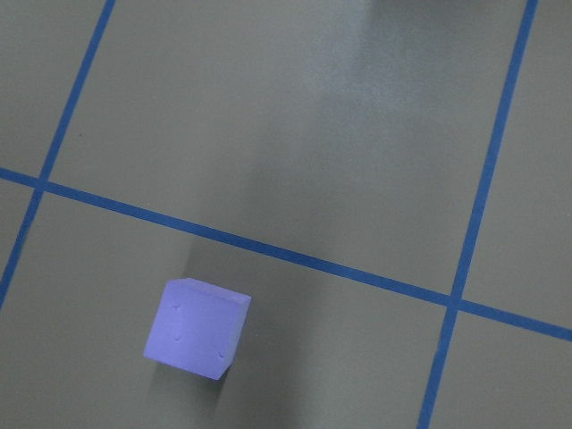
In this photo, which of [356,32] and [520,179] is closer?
[520,179]

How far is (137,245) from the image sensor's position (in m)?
0.39

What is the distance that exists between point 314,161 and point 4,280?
317 millimetres

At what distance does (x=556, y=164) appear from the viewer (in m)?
0.38

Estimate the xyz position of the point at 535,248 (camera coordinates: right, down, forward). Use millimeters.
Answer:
(224, 32, 369)

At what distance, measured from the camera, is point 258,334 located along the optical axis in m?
0.37

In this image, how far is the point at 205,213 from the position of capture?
39.0 cm

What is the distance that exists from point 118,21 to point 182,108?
0.12 meters

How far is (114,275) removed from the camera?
38.8cm

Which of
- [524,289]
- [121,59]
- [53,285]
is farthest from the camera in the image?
[121,59]

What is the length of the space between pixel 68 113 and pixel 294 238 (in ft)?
0.85

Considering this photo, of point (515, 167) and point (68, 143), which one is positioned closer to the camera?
point (515, 167)

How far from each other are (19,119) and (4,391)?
26.3 centimetres

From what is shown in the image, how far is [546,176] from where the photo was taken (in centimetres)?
37.7

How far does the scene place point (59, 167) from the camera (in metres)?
0.40

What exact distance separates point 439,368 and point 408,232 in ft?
0.40

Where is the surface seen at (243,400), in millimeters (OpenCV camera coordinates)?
(-38, 167, 367)

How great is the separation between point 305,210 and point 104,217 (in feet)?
0.63

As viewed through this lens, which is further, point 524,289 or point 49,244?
point 49,244

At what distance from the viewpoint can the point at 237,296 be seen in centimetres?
35.1

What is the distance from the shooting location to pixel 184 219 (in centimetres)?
39.1

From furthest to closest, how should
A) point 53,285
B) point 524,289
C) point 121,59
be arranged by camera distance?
point 121,59 → point 53,285 → point 524,289

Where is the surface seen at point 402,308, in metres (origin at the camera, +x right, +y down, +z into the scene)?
(0.104, 0.086, 0.369)
